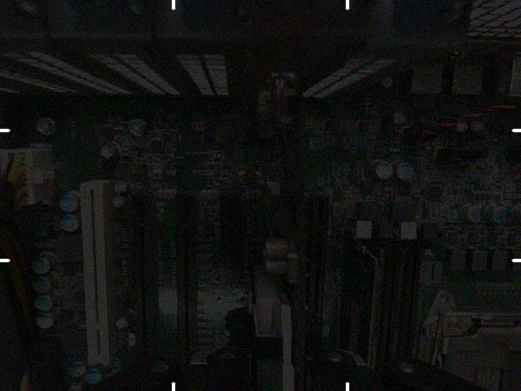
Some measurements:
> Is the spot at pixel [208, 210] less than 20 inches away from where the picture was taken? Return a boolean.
true
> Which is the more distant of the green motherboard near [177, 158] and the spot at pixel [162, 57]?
the green motherboard near [177, 158]
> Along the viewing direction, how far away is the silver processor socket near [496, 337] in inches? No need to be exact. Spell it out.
eight inches
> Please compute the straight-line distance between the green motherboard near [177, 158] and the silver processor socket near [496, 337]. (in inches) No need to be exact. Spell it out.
seven inches
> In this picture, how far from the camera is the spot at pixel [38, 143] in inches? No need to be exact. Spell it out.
seven inches
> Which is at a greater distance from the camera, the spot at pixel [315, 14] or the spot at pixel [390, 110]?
the spot at pixel [390, 110]
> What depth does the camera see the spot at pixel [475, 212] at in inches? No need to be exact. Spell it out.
eight inches
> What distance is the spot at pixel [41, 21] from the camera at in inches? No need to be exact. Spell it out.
three inches
